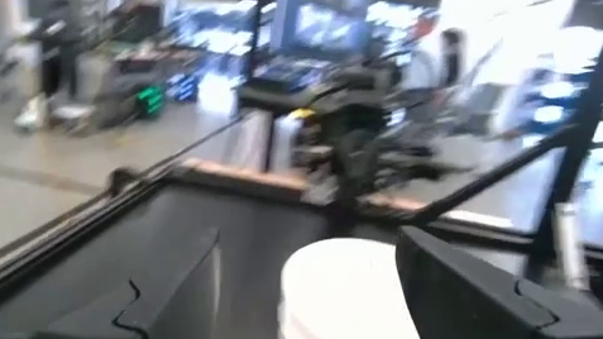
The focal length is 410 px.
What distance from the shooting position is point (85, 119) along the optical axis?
14.543 feet

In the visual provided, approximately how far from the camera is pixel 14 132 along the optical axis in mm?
4023

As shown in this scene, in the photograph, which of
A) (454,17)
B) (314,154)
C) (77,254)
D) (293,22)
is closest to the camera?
(77,254)

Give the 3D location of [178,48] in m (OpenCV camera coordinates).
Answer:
(-1.628, -1.596, 5.329)

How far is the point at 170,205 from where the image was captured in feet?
2.303

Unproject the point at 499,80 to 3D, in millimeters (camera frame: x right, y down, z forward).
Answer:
(1841, -829, 3939)

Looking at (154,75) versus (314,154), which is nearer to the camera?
(314,154)

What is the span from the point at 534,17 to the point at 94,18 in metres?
4.615

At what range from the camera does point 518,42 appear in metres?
3.861

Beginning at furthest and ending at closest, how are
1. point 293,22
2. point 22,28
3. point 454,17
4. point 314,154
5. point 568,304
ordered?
point 22,28
point 454,17
point 293,22
point 314,154
point 568,304

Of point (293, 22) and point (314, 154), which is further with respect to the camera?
point (293, 22)

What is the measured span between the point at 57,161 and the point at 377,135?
3.636 metres

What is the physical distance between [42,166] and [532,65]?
444.7 cm

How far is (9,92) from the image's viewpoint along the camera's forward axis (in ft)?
16.441

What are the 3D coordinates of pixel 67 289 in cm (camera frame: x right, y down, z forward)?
(-26.3, 13.4, 43.8)

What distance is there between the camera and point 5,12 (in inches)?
181.32

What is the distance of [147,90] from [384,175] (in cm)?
523.1

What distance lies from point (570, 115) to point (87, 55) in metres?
5.184

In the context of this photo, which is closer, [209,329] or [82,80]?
[209,329]

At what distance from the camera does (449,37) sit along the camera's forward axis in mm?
3826

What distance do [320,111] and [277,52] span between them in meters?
0.801

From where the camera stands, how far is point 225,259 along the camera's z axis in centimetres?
55.8

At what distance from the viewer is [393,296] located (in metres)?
0.360
